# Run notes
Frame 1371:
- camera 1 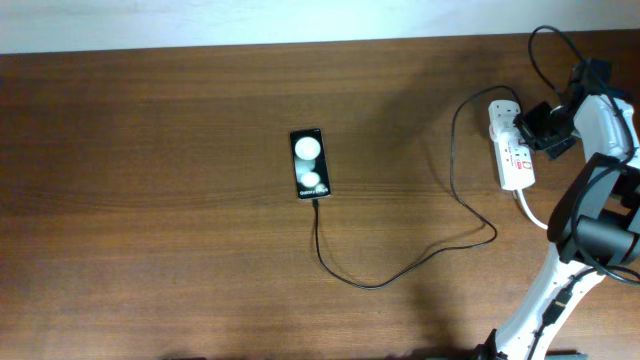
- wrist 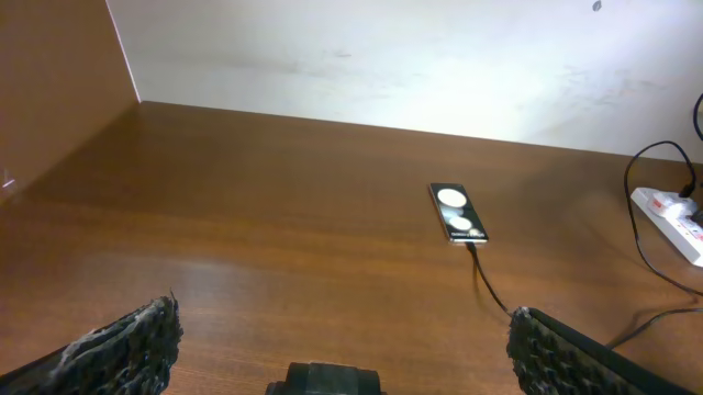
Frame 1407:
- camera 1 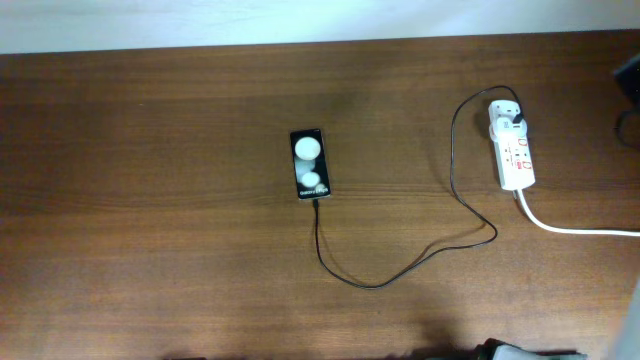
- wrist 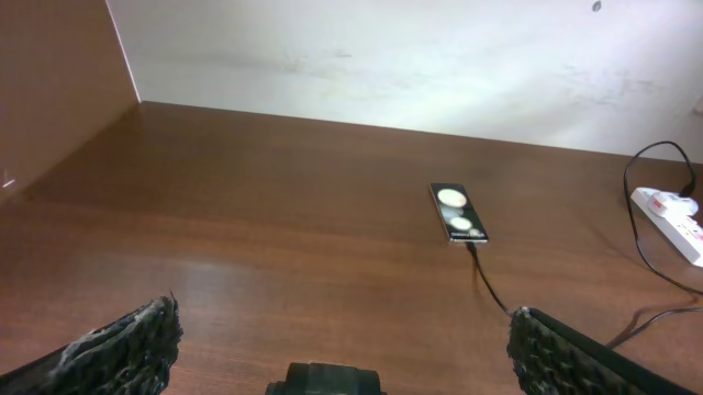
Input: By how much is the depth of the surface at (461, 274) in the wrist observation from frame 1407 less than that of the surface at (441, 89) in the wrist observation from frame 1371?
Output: 31.3 centimetres
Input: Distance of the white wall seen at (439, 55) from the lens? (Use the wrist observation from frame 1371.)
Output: Roughly 81.7 centimetres
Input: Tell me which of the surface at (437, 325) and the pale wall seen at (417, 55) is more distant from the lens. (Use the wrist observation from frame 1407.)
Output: The pale wall seen at (417, 55)
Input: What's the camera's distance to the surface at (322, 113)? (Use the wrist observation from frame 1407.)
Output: Roughly 91.5 centimetres
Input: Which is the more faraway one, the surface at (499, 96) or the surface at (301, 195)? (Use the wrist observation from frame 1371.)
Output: The surface at (499, 96)
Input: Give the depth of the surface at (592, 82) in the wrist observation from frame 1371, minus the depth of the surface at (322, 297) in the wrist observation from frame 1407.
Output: 34.9 centimetres
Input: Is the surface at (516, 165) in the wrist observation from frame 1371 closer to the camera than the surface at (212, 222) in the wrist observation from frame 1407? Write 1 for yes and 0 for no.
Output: 0
